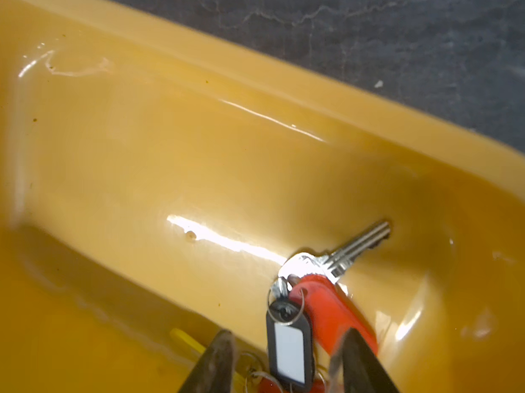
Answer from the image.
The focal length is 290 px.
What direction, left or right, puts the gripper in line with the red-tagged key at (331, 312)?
Easy: right.
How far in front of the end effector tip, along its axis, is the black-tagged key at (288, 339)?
Around 2.2 centimeters forward.
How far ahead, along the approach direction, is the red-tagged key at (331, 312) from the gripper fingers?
Close to 2.4 centimeters.
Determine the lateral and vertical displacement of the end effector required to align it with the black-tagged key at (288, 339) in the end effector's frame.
The gripper should go 0.1 centimeters left and 3.3 centimeters down.
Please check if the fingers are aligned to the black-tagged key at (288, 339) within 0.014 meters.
no
